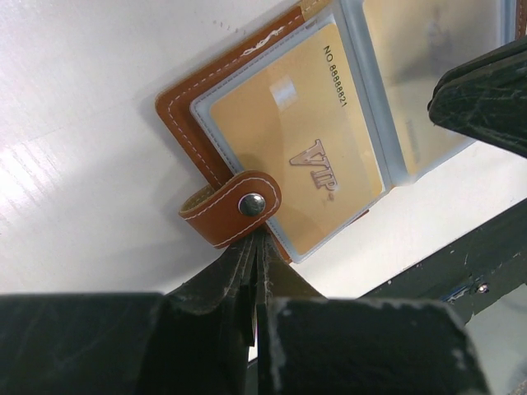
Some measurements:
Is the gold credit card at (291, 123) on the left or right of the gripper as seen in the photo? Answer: Right, as far as I can tell.
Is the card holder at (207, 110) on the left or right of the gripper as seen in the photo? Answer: Left, as far as I can tell.
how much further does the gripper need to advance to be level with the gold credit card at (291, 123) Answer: Roughly 1.5 centimeters ahead of the tips.
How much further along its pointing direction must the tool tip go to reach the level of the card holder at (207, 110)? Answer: I'd say 0.8 centimeters.
